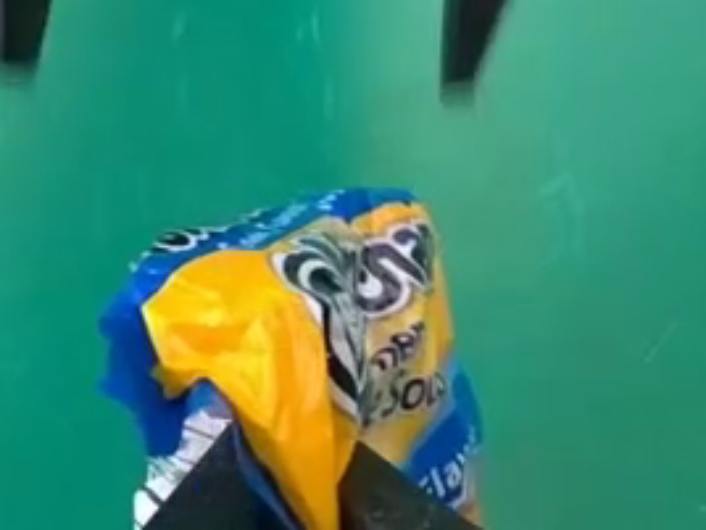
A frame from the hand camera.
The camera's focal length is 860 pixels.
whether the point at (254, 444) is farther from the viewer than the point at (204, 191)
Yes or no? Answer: no
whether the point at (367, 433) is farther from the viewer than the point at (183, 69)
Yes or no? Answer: no
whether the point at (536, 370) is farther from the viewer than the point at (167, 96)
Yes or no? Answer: no
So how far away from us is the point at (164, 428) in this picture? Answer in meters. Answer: around 0.102 metres
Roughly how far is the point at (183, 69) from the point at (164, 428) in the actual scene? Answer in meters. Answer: around 0.197 metres
